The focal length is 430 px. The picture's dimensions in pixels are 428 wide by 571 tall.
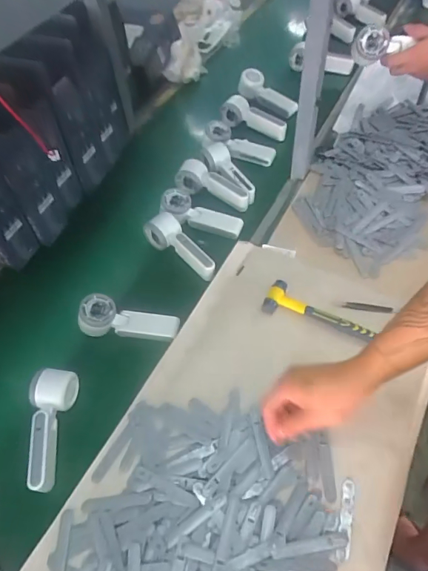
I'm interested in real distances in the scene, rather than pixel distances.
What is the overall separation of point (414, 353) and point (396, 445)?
0.21 metres

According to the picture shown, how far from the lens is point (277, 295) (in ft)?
2.36

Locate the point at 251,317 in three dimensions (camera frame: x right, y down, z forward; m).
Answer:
(0.063, 0.053, 0.713)

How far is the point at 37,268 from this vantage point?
2.767 ft

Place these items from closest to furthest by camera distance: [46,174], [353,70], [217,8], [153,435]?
1. [153,435]
2. [46,174]
3. [353,70]
4. [217,8]

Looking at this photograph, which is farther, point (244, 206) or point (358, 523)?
point (244, 206)

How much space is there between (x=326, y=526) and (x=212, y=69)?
1166mm

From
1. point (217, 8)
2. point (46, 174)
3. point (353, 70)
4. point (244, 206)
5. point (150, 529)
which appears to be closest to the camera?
point (150, 529)

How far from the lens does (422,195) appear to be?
0.84m

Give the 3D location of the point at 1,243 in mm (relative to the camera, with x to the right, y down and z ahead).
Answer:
(-380, -75, 760)

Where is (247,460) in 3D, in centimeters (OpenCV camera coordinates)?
(4.6, 24.0, 58.3)

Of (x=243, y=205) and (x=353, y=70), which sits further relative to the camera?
(x=353, y=70)

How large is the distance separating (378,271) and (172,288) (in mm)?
425

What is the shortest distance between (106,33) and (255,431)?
2.600 ft

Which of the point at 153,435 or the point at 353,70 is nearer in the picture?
the point at 153,435

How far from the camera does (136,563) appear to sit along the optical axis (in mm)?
512

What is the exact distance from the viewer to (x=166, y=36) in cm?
113.5

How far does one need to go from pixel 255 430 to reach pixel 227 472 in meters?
0.07

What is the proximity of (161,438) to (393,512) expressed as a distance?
31.8 cm

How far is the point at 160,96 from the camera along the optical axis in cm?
111.5

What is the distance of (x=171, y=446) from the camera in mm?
601

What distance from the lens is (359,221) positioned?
31.86 inches

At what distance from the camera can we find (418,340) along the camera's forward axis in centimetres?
43.4
